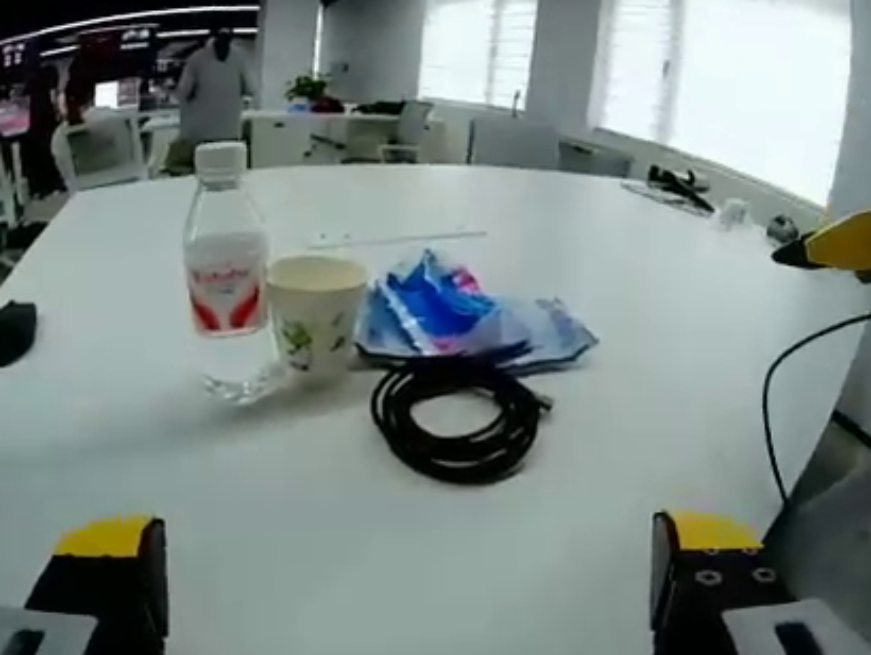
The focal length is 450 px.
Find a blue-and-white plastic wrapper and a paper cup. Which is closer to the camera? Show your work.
Blue-and-white plastic wrapper: pixel (428, 309), depth ≈ 40.7 cm
Paper cup: pixel (315, 292), depth ≈ 29.0 cm
Compare the depths: 29.0 < 40.7
Closer to the camera: paper cup
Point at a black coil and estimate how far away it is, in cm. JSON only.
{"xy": [481, 458], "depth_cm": 27.6}
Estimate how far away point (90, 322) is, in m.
0.372
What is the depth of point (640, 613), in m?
0.179
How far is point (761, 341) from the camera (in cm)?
47.5
